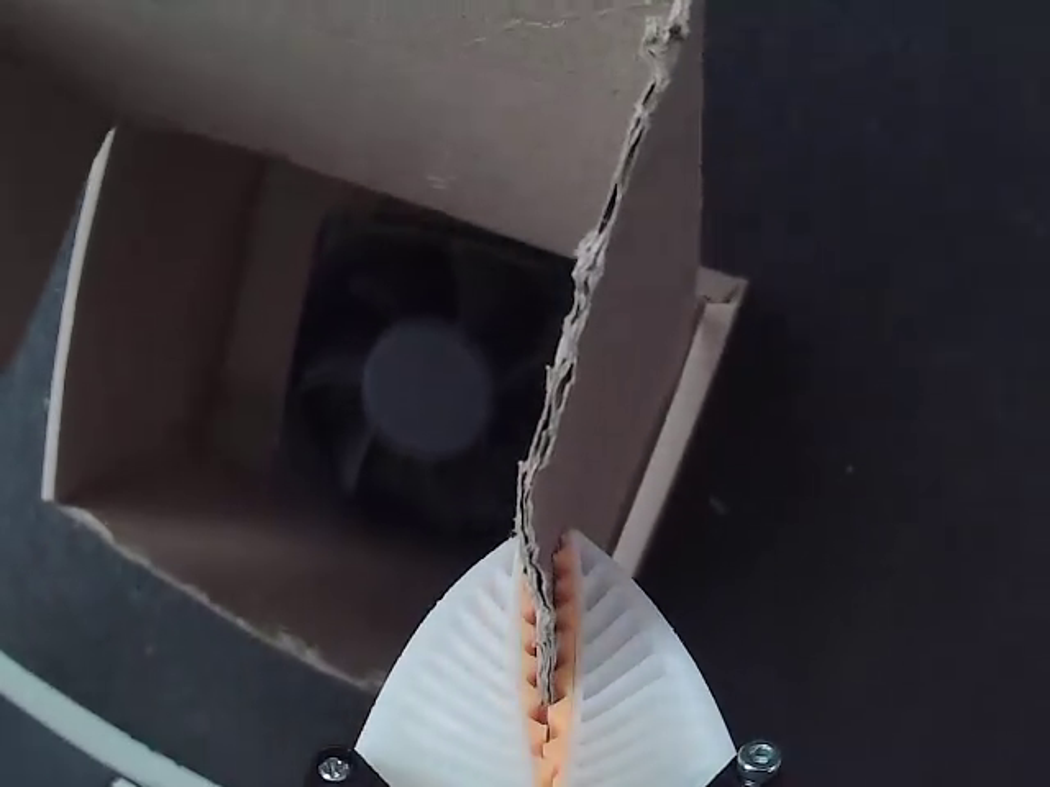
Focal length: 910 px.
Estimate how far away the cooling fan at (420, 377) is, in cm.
30.0
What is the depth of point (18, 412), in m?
0.354
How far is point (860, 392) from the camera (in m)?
0.265
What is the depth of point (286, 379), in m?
0.307
